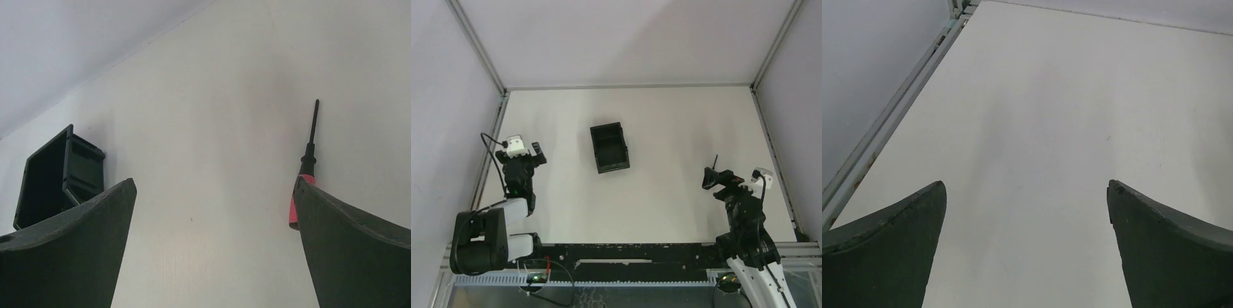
I need to know: is the worktop at (212, 96) nearer the camera than the screwdriver at (306, 163) is?
[a] Yes
[b] No
[b] No
How far into the scene is the spot at pixel (225, 251), counting from the camera?
[a] 46.4 centimeters
[b] 29.5 centimeters
[b] 29.5 centimeters
Quick one: the spot at pixel (85, 218) or the bin at (55, 176), which is farther out from the camera?
[a] the spot at pixel (85, 218)
[b] the bin at (55, 176)
[b] the bin at (55, 176)
The spot at pixel (408, 185) is how far from the camera?
[a] 23.2 centimeters
[b] 7.7 centimeters
[c] 13.4 centimeters
[a] 23.2 centimeters
Length of the straight line joining the screwdriver at (306, 163) and the worktop at (212, 96)?
[a] 8.8 centimeters
[b] 4.1 centimeters
[c] 18.8 centimeters
[c] 18.8 centimeters
does the spot at pixel (204, 129) exceed 90 centimeters in distance from the camera
[a] Yes
[b] No
[b] No
